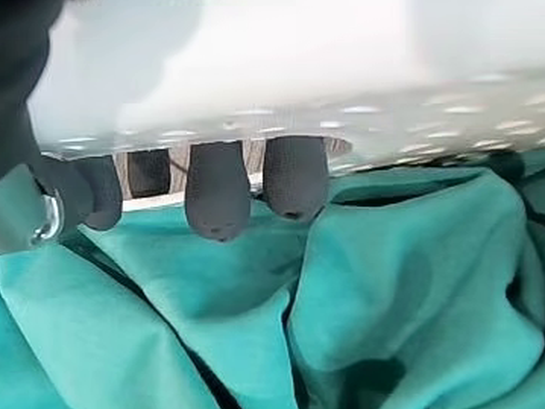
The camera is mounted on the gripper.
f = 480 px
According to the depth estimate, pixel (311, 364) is fourteen centimetres from the camera.
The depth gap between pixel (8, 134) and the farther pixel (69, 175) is three centimetres.
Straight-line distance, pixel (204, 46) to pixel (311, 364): ten centimetres.
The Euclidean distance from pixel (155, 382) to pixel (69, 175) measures seven centimetres.
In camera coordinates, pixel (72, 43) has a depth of six centimetres.
